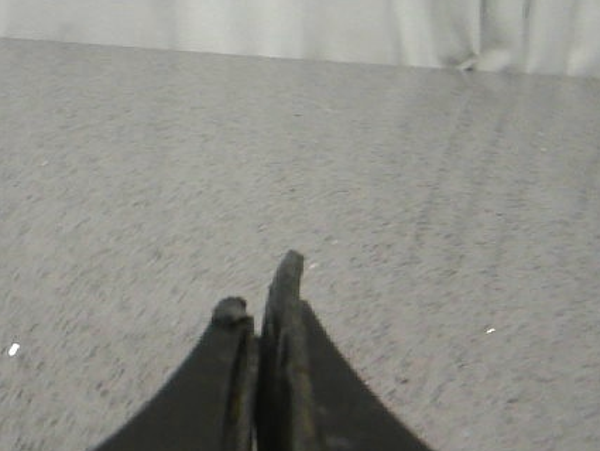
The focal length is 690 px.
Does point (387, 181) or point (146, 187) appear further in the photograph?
point (387, 181)

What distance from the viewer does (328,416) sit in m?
0.08

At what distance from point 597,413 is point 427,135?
32.6 centimetres

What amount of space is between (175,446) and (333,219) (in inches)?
14.59

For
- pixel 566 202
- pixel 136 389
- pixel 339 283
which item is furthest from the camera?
pixel 566 202

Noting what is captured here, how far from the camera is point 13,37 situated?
2.388 feet

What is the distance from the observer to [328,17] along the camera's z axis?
75.0 centimetres

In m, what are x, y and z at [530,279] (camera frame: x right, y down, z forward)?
(0.130, 0.030, 0.402)

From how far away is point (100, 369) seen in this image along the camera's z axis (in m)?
0.30

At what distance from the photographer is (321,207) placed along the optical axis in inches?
17.91

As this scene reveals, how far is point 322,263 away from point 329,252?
0.01 meters

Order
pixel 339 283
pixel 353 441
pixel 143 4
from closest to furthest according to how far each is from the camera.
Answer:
1. pixel 353 441
2. pixel 339 283
3. pixel 143 4

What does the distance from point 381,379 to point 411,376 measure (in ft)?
0.05

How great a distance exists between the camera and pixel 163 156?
50.2 cm

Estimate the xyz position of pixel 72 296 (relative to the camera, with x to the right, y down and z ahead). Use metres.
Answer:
(-0.113, 0.035, 0.342)

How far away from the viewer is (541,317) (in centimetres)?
37.0

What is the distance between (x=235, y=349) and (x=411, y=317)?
0.873 feet

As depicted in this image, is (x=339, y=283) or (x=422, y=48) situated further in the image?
(x=422, y=48)

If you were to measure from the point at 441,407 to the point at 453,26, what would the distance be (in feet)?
1.83

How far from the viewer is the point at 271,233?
41.6cm

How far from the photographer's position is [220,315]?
0.12m

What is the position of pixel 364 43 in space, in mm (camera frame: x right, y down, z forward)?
(72, -203, 768)

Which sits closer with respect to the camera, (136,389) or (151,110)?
(136,389)
